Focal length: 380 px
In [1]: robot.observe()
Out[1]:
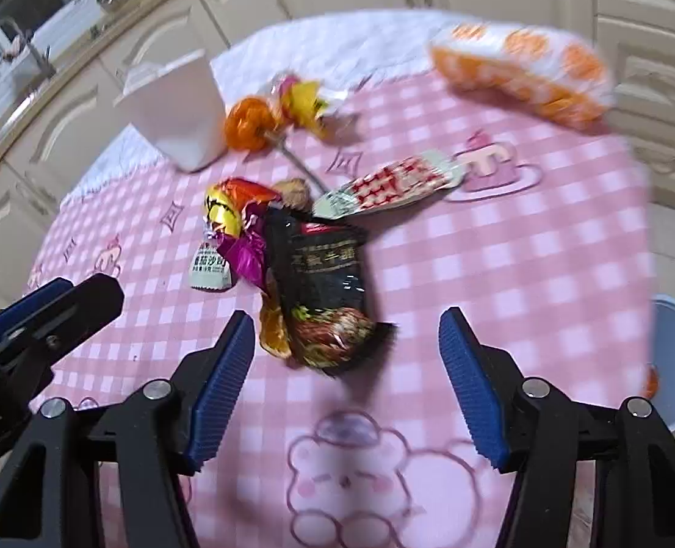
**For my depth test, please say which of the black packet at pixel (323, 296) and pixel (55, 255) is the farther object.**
Pixel (55, 255) is the farther one.

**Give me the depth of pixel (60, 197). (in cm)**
91.2 cm, roughly.

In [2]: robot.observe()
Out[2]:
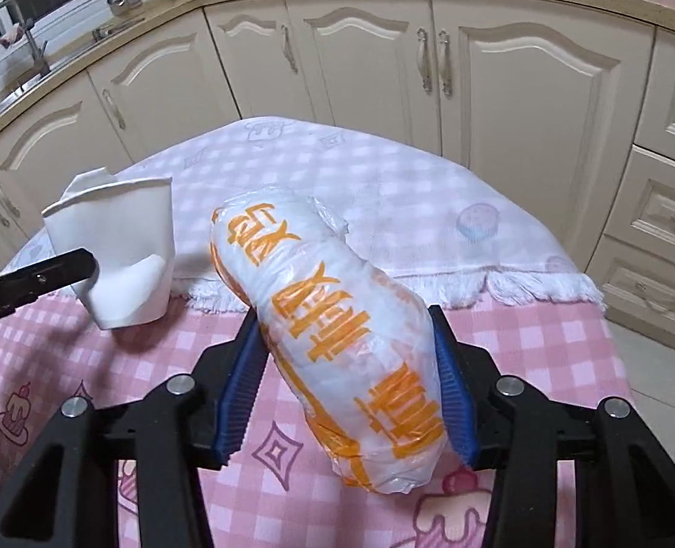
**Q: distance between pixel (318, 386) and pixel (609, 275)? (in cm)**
Straight line: 87.9 cm.

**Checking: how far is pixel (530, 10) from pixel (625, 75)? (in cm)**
Looks like 19.0 cm.

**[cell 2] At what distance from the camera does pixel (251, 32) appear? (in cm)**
Maybe 89.2 cm.

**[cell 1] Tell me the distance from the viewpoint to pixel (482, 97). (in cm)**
Looks like 21.4 cm.

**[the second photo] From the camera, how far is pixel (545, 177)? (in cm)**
Around 66.3 cm.

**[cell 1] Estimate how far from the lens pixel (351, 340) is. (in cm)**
The depth is 15.1 cm.

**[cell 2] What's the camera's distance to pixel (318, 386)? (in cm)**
Roughly 10.3 cm from the viewpoint.

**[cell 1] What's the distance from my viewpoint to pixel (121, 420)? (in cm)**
Roughly 6.9 cm from the viewpoint.

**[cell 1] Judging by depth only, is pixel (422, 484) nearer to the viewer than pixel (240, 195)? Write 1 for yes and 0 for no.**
1

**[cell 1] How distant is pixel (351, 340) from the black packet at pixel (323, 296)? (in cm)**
Straight line: 2.3 cm.

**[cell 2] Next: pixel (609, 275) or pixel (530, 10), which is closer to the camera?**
Pixel (530, 10) sits closer.

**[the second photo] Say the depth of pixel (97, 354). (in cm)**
About 21.8 cm from the camera.

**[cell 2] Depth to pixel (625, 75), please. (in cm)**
I'd estimate 40.1 cm.

